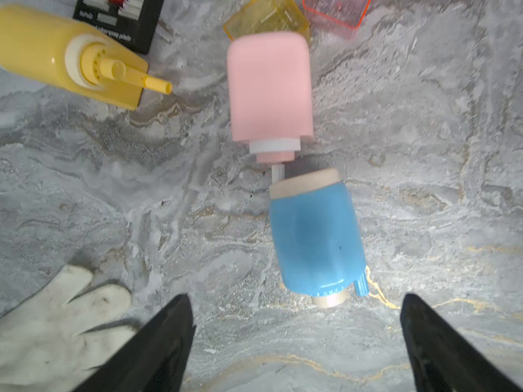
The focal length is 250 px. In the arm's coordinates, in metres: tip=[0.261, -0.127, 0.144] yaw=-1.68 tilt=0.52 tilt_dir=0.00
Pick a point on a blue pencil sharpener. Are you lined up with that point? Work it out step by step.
Blue pencil sharpener: pixel (316, 234)
Going straight down, the gripper lands at: (303, 262)
Offset right in the image ≈ 0.008 m
Offset up in the image ≈ 0.016 m
Image right, in the arm's axes = (cos(yaw), sin(yaw)) = (cos(-1.68), sin(-1.68)) = (-0.109, -0.994)
Image up, in the arm's axes = (-sin(yaw), cos(yaw)) = (0.994, -0.109)
Move = offset right * image right + offset up * image up = 0.008 * (-0.109, -0.994) + 0.016 * (0.994, -0.109) = (0.015, -0.010) m
Target = tip + move = (0.261, -0.127) + (0.015, -0.010) = (0.276, -0.137) m
Length of the move = sqrt(0.015^2 + (-0.010)^2) = 0.018 m
Lined up (within 0.02 m)? 0.018 < 0.02, so yes
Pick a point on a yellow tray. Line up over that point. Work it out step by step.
Yellow tray: pixel (269, 11)
Going straight down, the gripper lands at: (303, 262)
Offset right in the image ≈ -0.032 m
Offset up in the image ≈ 0.187 m
Image right, in the arm's axes = (cos(yaw), sin(yaw)) = (cos(-1.68), sin(-1.68)) = (-0.109, -0.994)
Image up, in the arm's axes = (-sin(yaw), cos(yaw)) = (0.994, -0.109)
Move = offset right * image right + offset up * image up = -0.032 * (-0.109, -0.994) + 0.187 * (0.994, -0.109) = (0.189, 0.011) m
Target = tip + move = (0.261, -0.127) + (0.189, 0.011) = (0.450, -0.116) m
Length of the move = sqrt(0.189^2 + 0.011^2) = 0.189 m
Lined up before moving (within 0.02 m)? 0.189 >= 0.02, so no
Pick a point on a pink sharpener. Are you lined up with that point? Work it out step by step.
Pink sharpener: pixel (269, 85)
Going straight down, the gripper lands at: (303, 262)
Offset right in the image ≈ -0.020 m
Offset up in the image ≈ 0.100 m
Image right, in the arm's axes = (cos(yaw), sin(yaw)) = (cos(-1.68), sin(-1.68)) = (-0.109, -0.994)
Image up, in the arm's axes = (-sin(yaw), cos(yaw)) = (0.994, -0.109)
Move = offset right * image right + offset up * image up = -0.020 * (-0.109, -0.994) + 0.100 * (0.994, -0.109) = (0.102, 0.009) m
Target = tip + move = (0.261, -0.127) + (0.102, 0.009) = (0.363, -0.118) m
Length of the move = sqrt(0.102^2 + 0.009^2) = 0.102 m
Lined up (within 0.02 m)? 0.102 >= 0.02, so no
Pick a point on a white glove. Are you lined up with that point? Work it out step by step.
White glove: pixel (28, 336)
Going straight down, the gripper lands at: (303, 262)
Offset right in the image ≈ -0.269 m
Offset up in the image ≈ -0.095 m
Image right, in the arm's axes = (cos(yaw), sin(yaw)) = (cos(-1.68), sin(-1.68)) = (-0.109, -0.994)
Image up, in the arm's axes = (-sin(yaw), cos(yaw)) = (0.994, -0.109)
Move = offset right * image right + offset up * image up = -0.269 * (-0.109, -0.994) + (-0.095) * (0.994, -0.109) = (-0.065, 0.278) m
Target = tip + move = (0.261, -0.127) + (-0.065, 0.278) = (0.196, 0.151) m
Length of the move = sqrt((-0.065)^2 + 0.278^2) = 0.285 m
Lined up (within 0.02 m)? 0.285 >= 0.02, so no
